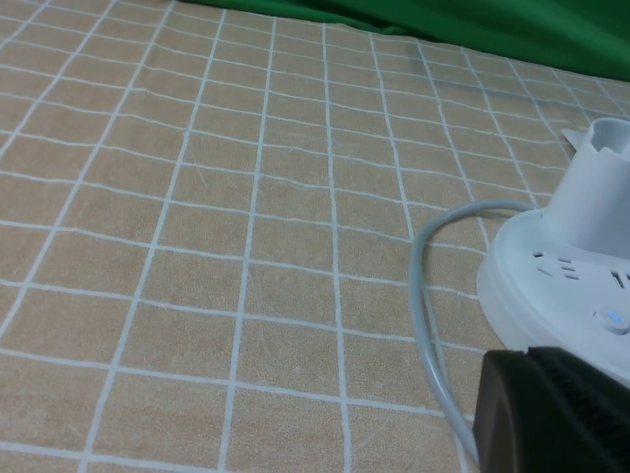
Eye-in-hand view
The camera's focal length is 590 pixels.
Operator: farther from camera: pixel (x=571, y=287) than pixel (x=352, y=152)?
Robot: No
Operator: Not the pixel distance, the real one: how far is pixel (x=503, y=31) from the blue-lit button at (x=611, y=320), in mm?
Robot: 431 mm
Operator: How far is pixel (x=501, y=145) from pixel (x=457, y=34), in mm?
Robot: 206 mm
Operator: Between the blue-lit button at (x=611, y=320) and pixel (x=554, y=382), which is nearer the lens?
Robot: Pixel (x=554, y=382)
